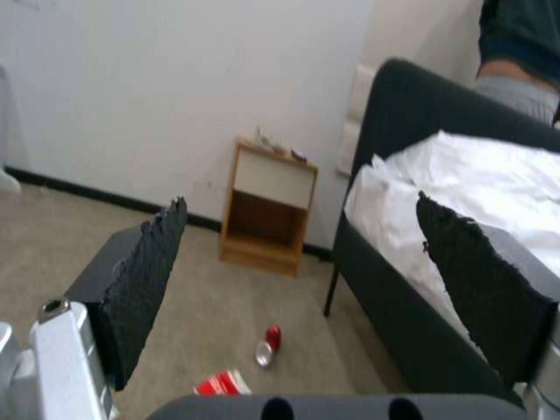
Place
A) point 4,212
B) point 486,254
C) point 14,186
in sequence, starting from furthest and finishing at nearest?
point 14,186 > point 4,212 > point 486,254

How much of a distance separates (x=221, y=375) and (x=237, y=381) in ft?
0.14

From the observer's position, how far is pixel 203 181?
1.54m

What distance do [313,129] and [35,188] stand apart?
1.43m

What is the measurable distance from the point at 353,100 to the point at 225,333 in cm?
118.1

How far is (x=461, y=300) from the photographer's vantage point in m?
0.10

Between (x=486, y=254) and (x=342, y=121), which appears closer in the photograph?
(x=486, y=254)

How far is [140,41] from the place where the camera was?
1.35 m

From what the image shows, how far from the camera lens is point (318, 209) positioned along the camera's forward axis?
5.599ft

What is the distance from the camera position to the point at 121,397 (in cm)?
65.5

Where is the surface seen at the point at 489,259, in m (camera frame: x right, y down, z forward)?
(0.063, 0.011, 0.085)

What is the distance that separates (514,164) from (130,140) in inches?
62.40

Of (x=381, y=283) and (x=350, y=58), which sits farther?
(x=350, y=58)

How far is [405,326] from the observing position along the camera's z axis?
718 mm

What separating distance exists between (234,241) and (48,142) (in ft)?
3.19

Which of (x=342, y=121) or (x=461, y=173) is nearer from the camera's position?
(x=461, y=173)

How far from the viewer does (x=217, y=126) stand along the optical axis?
4.925 ft

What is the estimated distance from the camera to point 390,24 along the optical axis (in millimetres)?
1547

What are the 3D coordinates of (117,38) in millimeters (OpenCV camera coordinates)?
(-780, -617, 1333)

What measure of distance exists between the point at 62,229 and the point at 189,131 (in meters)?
0.65

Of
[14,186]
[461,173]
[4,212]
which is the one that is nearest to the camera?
[461,173]

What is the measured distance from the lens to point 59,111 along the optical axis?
1.35 m

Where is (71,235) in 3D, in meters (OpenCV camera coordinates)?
(-0.849, 0.075, 1.132)
